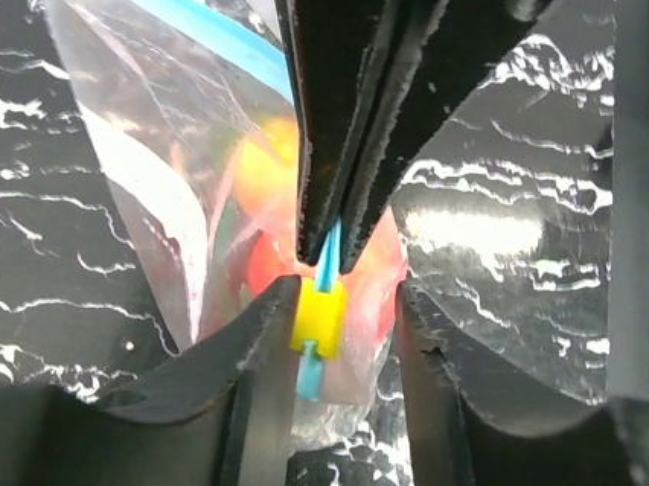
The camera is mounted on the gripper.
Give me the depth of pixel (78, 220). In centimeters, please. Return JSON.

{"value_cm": 41.2}

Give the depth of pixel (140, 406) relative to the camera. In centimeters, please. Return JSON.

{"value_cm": 7.4}

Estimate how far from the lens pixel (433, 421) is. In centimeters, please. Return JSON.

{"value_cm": 8.8}

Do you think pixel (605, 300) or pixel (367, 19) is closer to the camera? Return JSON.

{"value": "pixel (367, 19)"}

